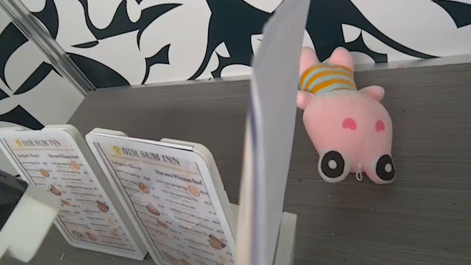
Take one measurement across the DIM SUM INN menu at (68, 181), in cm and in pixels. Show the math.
Real size ≈ 20.9 cm
Opposite edges: (32, 130), (122, 255)
Size in pixels = √((122 - 32)² + (255 - 130)²) = 154 px
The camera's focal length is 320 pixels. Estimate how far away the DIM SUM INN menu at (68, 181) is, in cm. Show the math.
Distance = focal length × real size / size in pixels = 320 × 20.9 / 154 = 43.4 cm
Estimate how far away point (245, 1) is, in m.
0.573
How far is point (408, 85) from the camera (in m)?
0.490
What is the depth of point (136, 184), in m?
0.346
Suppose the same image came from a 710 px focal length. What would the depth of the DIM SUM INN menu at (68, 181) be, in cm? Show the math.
Distance = focal length × real size / size in pixels = 710 × 20.9 / 154 = 96.4 cm
